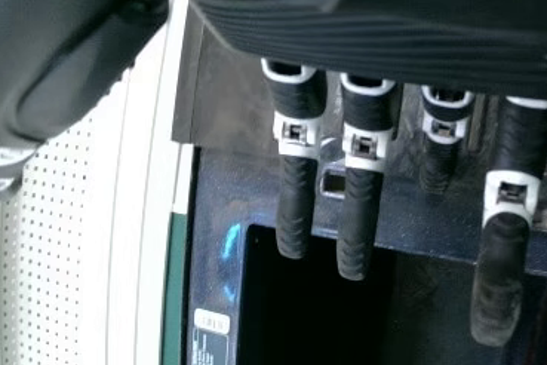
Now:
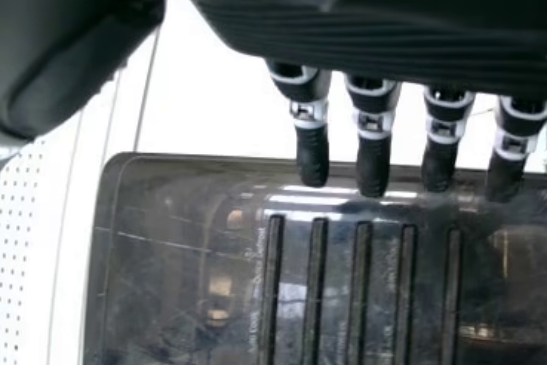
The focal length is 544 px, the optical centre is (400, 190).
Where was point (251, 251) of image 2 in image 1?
hidden
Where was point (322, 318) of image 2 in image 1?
hidden
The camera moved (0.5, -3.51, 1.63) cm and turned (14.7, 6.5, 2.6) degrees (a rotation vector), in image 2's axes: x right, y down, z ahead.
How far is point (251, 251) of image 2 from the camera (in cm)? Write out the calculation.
Same point in image 1: hidden, so can't triangulate
Estimated depth ≈ 19.7 cm
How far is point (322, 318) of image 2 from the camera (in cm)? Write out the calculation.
Same point in image 1: hidden, so can't triangulate
Estimated depth ≈ 19.1 cm
